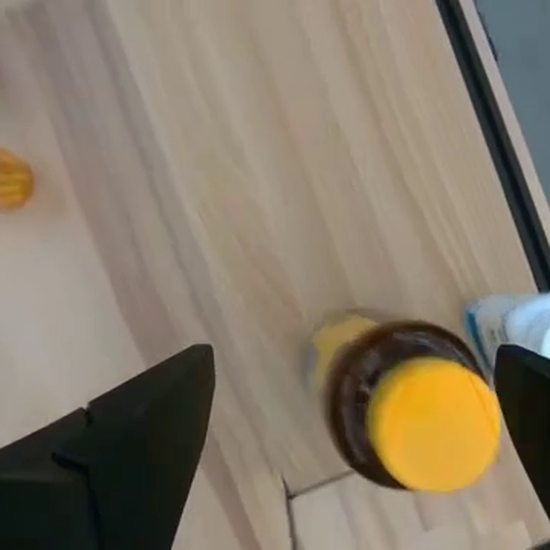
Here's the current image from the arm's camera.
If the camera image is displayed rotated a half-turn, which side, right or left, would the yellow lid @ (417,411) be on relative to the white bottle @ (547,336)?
right
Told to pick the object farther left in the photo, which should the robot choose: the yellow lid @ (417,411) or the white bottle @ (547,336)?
the yellow lid
